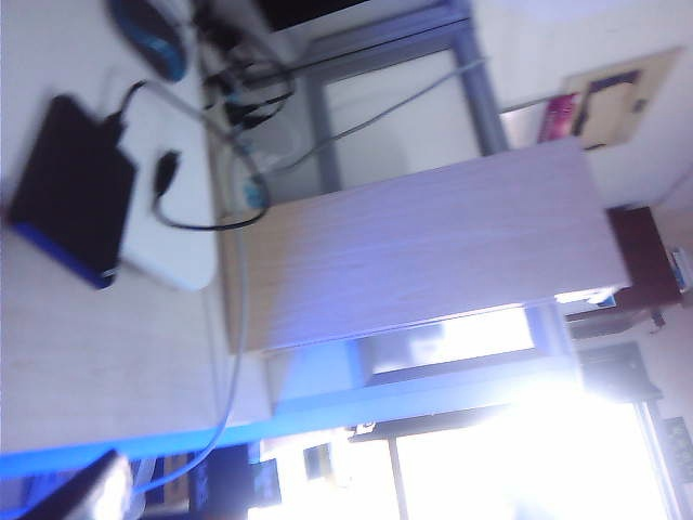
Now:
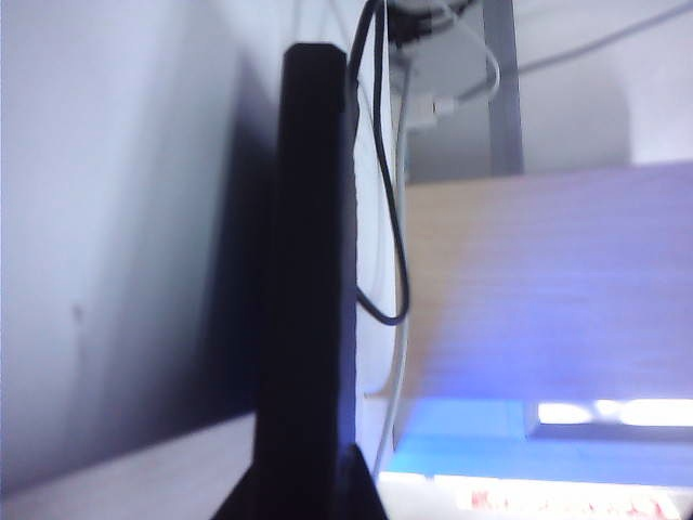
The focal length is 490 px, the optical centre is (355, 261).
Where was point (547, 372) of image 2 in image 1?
[345, 313]
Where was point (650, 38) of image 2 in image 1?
[413, 108]
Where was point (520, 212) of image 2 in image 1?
[320, 215]
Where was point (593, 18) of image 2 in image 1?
[377, 100]
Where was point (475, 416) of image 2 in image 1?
[327, 377]
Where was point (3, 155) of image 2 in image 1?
out of view
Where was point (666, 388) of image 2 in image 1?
[416, 309]
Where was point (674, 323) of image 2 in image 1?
[416, 268]
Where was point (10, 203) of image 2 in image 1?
out of view
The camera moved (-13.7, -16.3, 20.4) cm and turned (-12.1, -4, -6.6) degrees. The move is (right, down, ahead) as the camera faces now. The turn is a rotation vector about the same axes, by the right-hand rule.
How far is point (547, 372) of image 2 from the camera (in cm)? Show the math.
Match in image 1: (345, 313)
Lens distortion: small
With the camera's turn undone = (345, 313) rotated by (12.1, 4, 6.6) degrees = (379, 210)
Parallax in x = 379 − 547 = -168 px
Pixels from centre = 379 − 355 = 24 px
Depth = (focal length × move right − pixels from centre × move ahead) ÷ parallax = (490 × (-13.7) − 24 × 20.4) ÷ (-168) = (-6713 − 489.6) ÷ (-168) = -7202.6 ÷ (-168) = 42.9 cm
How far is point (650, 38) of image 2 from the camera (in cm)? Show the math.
Match in image 1: (413, 108)
Lens distortion: small
With the camera's turn undone = (413, 108) rotated by (12.1, 4, 6.6) degrees = (481, -7)
Parallax in x = 481 − 650 = -169 px
Pixels from centre = 481 − 355 = 126 px
Depth = (focal length × move right − pixels from centre × move ahead) ÷ parallax = (490 × (-13.7) − 126 × 20.4) ÷ (-169) = (-6713 − 2570.4) ÷ (-169) = -9283.4 ÷ (-169) = 54.9 cm
